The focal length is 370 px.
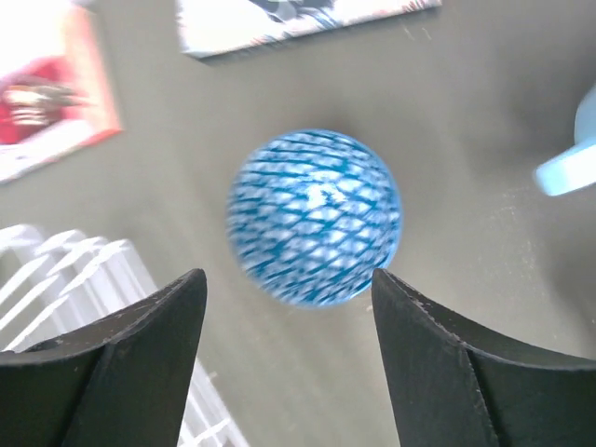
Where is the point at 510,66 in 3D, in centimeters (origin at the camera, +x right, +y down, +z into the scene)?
(15.1, -11.4, 25.6)

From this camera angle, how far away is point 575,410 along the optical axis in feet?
0.15

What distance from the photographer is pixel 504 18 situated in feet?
0.84

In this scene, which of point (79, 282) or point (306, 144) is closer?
point (306, 144)

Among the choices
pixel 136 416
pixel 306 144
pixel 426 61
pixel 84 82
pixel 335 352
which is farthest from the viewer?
pixel 84 82

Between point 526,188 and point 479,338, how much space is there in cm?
22.2

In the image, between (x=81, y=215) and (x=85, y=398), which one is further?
(x=81, y=215)

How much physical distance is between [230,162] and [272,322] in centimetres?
14.9

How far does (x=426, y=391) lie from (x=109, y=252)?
0.37 meters

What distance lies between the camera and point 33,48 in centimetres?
39.0

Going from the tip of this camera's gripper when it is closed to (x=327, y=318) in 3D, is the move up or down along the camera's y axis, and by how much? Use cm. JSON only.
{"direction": "down", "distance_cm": 5.7}

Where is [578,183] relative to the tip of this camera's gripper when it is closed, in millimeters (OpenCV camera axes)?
(132, -40, 15)

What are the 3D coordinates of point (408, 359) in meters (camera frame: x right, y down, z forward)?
(0.031, 0.037, 0.102)

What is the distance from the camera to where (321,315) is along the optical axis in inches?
12.21

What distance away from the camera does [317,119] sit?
303mm

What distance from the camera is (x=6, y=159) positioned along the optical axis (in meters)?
0.42

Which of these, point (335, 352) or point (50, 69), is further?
point (50, 69)

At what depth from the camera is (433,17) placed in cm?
27.0

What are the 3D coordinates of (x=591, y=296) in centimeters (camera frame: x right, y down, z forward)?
(20.2, 4.8, 24.8)

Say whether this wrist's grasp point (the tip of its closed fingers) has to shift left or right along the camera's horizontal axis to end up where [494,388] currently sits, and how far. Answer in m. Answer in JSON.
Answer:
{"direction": "right", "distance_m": 0.036}

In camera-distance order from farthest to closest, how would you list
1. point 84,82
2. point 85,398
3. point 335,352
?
point 84,82, point 335,352, point 85,398

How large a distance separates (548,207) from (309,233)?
0.568 feet

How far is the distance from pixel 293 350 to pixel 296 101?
21.5 centimetres

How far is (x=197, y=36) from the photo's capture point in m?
0.31

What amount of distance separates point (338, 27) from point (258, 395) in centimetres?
31.8

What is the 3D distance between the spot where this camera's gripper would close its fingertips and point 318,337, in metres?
0.18

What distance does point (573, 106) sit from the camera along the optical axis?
0.25 m
